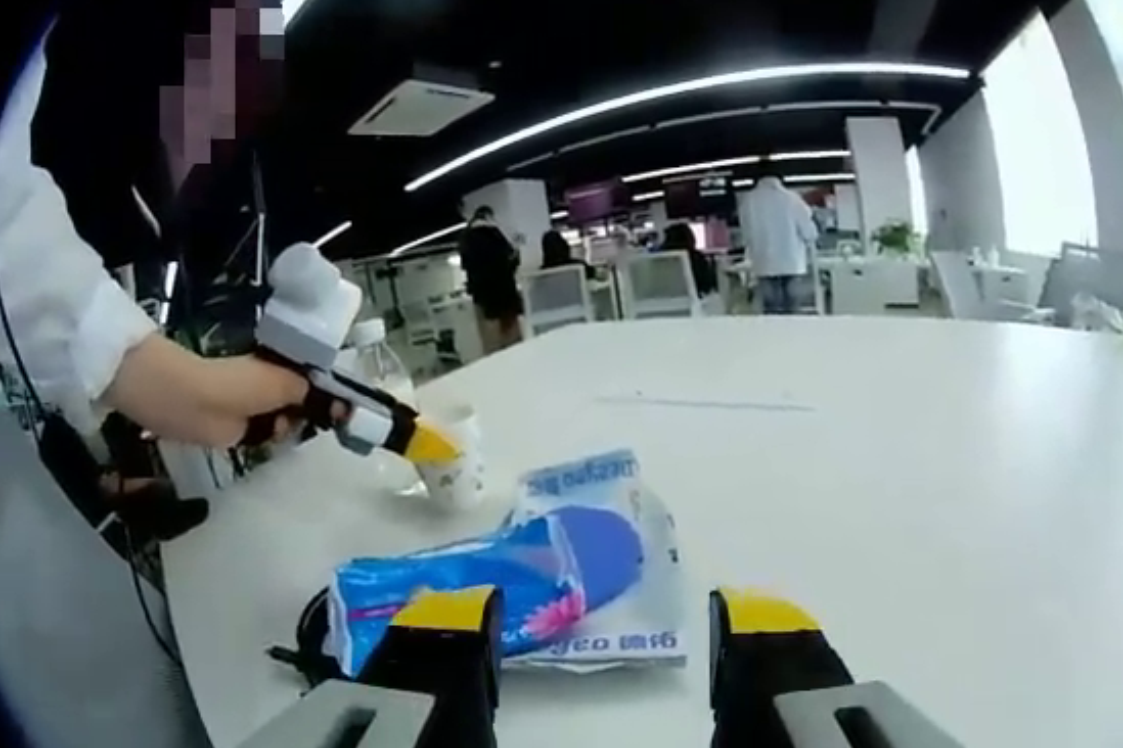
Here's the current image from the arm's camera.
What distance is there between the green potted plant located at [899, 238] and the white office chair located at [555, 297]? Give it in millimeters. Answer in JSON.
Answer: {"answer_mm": 2659}
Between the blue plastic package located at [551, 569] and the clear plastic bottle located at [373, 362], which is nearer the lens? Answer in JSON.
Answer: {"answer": "blue plastic package"}
